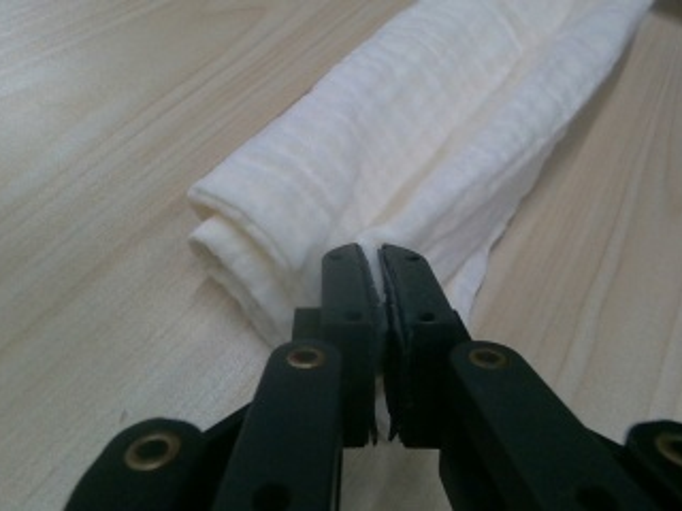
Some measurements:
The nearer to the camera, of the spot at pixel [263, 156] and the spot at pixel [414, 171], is the spot at pixel [263, 156].
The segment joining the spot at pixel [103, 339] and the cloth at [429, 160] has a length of 0.099 m.
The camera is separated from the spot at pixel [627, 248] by 0.147 m.
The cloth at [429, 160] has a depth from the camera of 0.135 m.
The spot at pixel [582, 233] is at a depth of 0.148 m.
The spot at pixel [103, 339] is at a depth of 0.107 m.
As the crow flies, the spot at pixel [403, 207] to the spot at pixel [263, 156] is 0.036 m.
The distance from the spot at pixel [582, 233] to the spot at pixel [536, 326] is 0.041 m.
